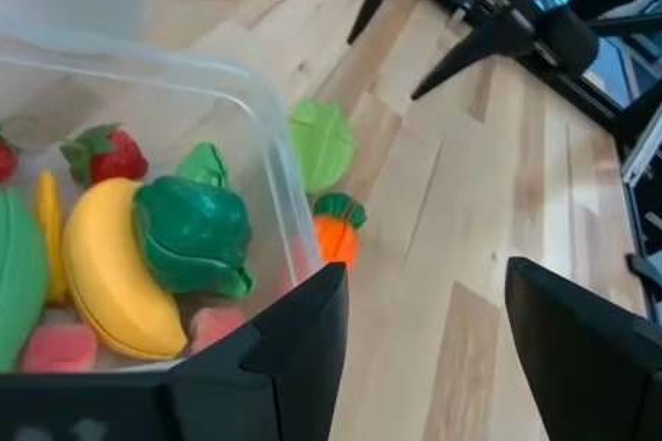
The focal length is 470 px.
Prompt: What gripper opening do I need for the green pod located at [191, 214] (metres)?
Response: That'd be about 0.048m.

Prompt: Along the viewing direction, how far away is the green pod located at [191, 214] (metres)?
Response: 0.206m.

